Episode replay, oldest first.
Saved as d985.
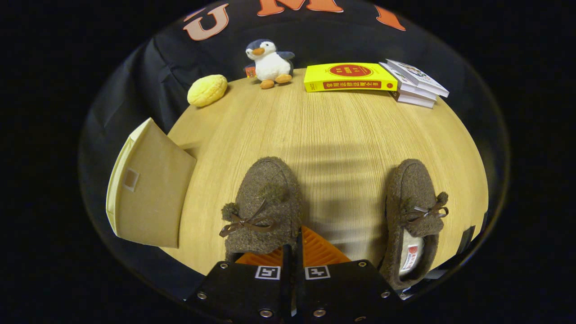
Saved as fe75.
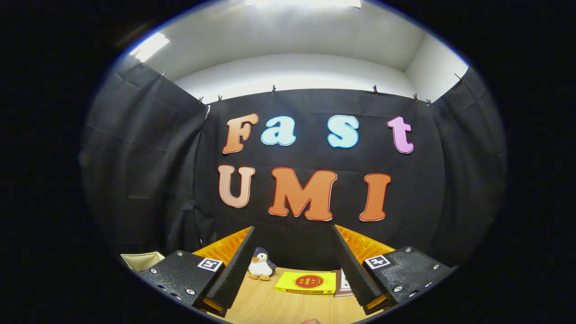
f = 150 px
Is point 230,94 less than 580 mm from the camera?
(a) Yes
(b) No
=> b
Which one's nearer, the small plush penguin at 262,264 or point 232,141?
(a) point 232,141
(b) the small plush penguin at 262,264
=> b
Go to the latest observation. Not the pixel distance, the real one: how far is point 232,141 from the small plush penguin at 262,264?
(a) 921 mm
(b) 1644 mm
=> a
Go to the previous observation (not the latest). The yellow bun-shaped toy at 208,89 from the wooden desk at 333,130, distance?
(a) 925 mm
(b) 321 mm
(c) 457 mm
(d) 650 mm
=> c
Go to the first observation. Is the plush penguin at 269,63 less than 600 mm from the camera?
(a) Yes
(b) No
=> a
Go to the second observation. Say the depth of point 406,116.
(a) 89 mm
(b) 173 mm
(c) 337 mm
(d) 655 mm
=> d
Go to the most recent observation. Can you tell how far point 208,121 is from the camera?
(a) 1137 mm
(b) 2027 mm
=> a
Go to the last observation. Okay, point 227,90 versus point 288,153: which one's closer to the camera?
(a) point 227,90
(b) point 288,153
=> b
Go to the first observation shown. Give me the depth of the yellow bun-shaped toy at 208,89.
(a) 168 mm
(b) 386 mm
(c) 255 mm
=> b
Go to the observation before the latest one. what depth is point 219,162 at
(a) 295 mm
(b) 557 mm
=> a
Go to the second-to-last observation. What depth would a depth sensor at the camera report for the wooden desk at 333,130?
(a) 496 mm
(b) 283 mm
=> b
